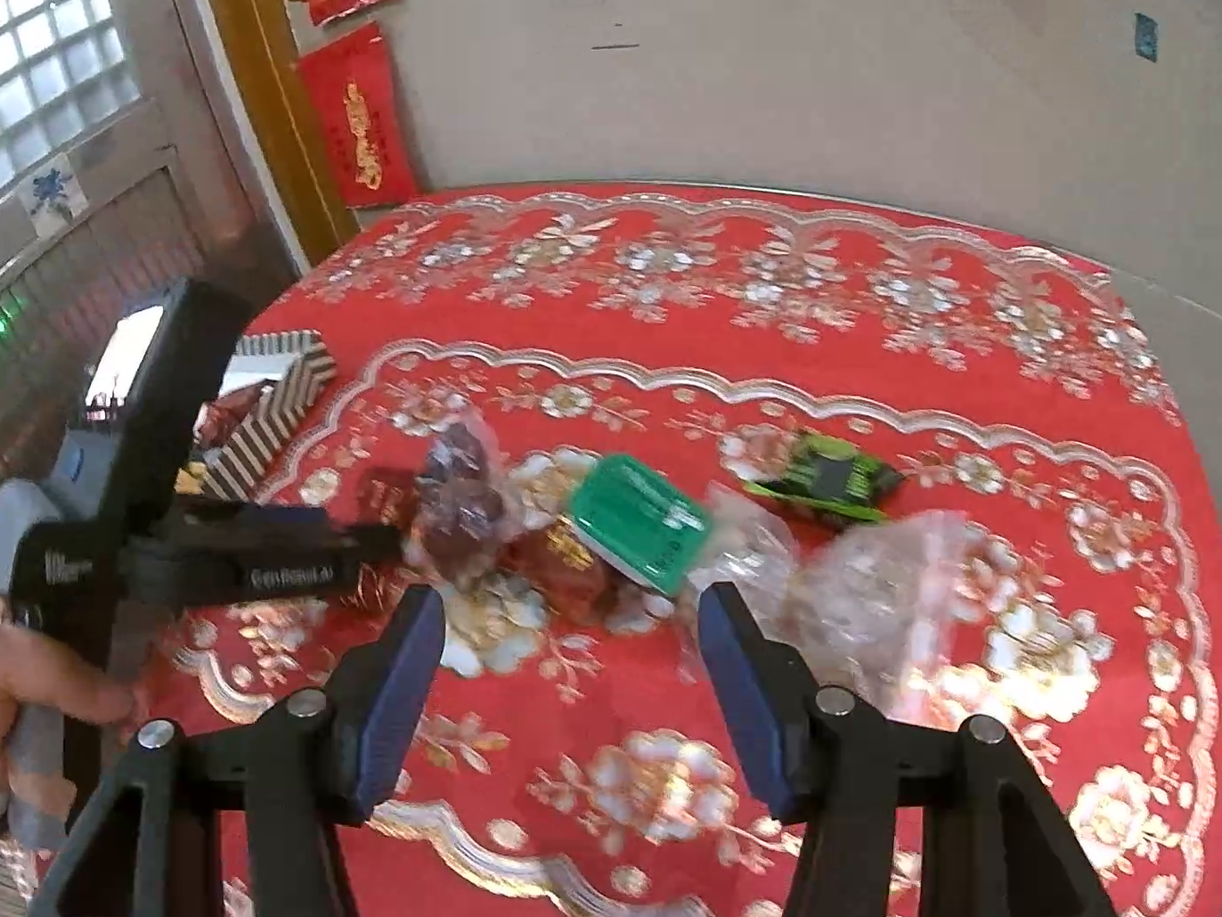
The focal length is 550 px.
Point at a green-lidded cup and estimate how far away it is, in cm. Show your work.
Pixel: (639, 524)
Edges: (582, 479), (694, 564)
Apparent span = sqrt((694 - 582)^2 + (564 - 479)^2) = 141 px
Actual span: about 5.4 cm
Distance from the camera = focal length * actual span / apparent span = 550 * 5.4 / 141 = 21.1 cm
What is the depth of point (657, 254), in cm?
42.2
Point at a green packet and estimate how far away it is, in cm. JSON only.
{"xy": [829, 479], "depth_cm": 21.4}
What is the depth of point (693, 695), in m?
0.19
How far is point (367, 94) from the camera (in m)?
0.57
